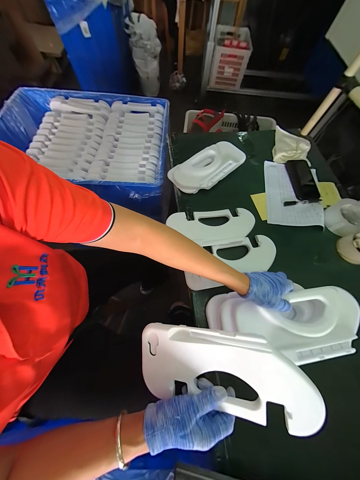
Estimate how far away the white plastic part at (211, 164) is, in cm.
54.6
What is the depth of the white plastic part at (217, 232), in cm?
46.3
